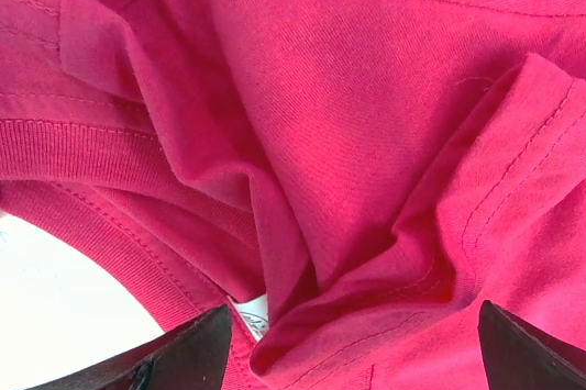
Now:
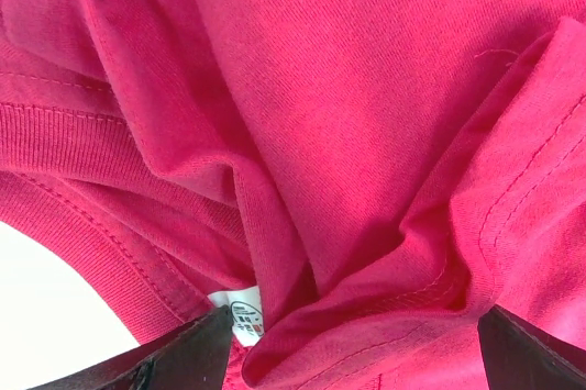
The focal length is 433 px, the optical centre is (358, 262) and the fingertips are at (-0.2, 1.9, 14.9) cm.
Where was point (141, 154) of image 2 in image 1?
[168, 164]
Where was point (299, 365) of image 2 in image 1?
[302, 355]
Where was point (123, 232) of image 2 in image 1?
[148, 236]
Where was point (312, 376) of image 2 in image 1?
[314, 365]
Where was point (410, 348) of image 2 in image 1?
[401, 339]
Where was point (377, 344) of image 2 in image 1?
[373, 334]
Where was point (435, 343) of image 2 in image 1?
[423, 334]
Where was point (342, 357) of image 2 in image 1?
[341, 347]
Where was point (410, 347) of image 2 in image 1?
[402, 338]
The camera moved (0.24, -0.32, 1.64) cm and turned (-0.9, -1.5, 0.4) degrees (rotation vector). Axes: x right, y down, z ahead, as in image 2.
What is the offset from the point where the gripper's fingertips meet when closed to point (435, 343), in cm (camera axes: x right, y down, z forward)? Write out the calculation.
Match in image 1: (423, 334)
Lens distortion: small
Corrected for the turn = (423, 334) rotated by (0.9, 1.5, -0.4) degrees = (435, 327)
Disparity in y = 327 - 343 = -16 px
Pixels from centre = 327 - 262 = 65 px
Depth = (focal length × move down - pixels from centre × move ahead) / disparity = (433 × (-0.32) - 65 × 1.64) / (-16) = (-138.56 - 106.6) / (-16) = -245.16 / (-16) = 15.3 cm
Right of the camera = (x - centre x) × depth / focal length = (435 - 358) × 15.3 / 433 = 2.7 cm
Down from the camera = (y - centre y) × depth / focal length = (343 - 262) × 15.3 / 433 = 2.9 cm
Offset = (right, down, depth) - fingertips = (2.7, 2.9, 15.3) - (-0.2, 1.9, 14.9) = (2.9, 1.0, 0.4) cm
Would closing now pinch that exact spot? maybe
